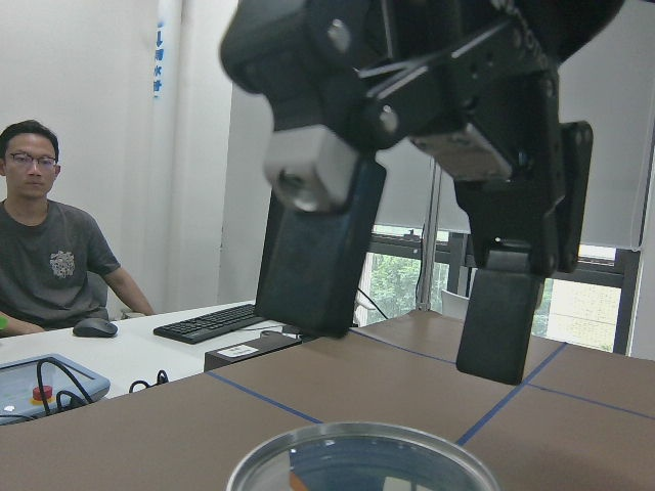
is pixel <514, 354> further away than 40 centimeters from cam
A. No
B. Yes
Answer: A
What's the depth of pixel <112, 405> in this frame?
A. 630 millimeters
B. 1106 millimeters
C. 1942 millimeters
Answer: A
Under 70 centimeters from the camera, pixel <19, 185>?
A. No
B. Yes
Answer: A
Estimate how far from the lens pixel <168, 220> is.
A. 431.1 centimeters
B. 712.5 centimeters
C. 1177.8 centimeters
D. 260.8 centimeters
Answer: D
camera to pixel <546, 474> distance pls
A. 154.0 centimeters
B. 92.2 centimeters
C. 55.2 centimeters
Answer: C
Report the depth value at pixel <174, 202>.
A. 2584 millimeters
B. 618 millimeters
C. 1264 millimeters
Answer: A
